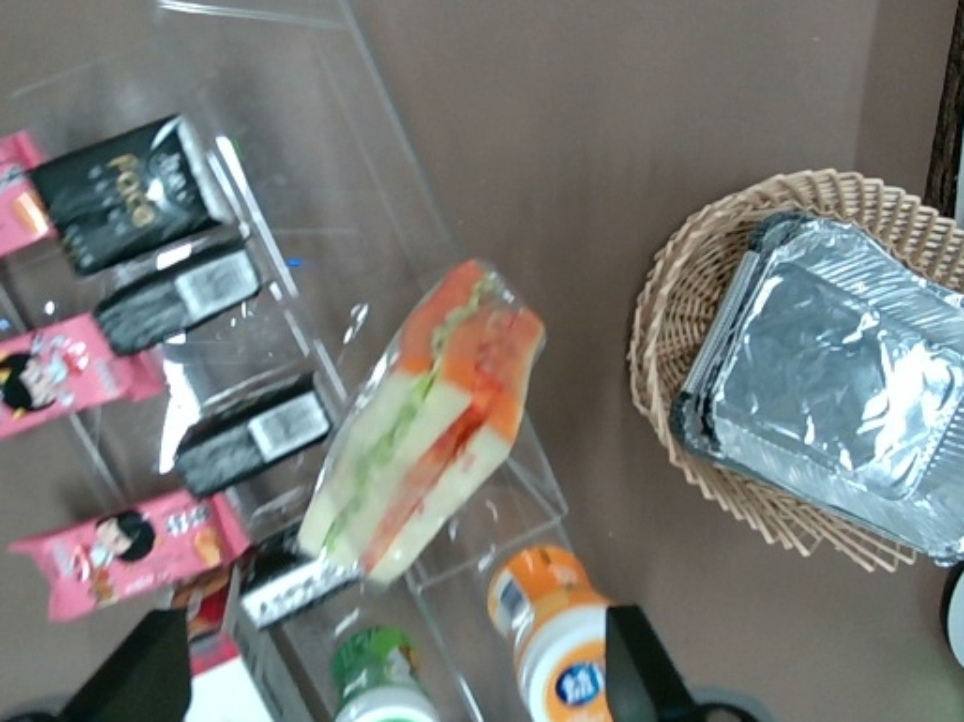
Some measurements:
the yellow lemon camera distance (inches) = Yellow lemon not found
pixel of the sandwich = (424, 413)
